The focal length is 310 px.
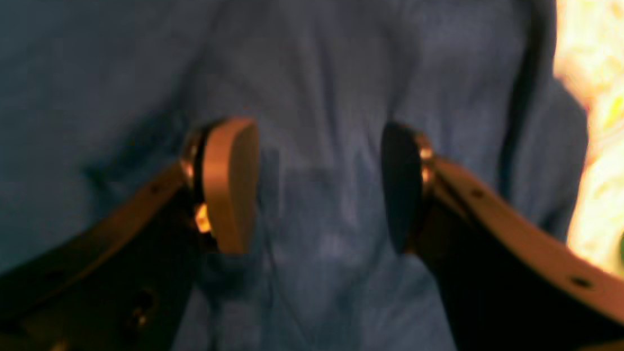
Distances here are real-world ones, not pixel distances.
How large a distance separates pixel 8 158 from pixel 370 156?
9.24 inches

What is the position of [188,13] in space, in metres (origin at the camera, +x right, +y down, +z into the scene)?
(-0.078, -0.102, 0.191)

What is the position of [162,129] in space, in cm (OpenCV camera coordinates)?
(-9.5, -3.0, 19.7)

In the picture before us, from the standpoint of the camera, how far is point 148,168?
0.200 metres

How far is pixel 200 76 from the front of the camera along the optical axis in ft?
0.637

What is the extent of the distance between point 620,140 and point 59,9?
1.214 ft

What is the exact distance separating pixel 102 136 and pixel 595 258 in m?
0.335

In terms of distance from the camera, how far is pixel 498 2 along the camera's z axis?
0.189 m

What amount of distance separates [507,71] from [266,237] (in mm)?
187

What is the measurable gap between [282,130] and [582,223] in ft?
0.683

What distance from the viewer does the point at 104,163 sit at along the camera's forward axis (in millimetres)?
199

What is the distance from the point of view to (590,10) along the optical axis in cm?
18.9

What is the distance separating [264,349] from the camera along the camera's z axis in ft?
0.698

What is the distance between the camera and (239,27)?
0.629 feet

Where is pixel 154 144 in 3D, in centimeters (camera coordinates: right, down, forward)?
(-10.1, -2.0, 19.8)

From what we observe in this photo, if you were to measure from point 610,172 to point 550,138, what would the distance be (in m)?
0.050

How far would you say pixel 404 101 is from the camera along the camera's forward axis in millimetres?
194

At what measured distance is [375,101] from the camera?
19.4 centimetres
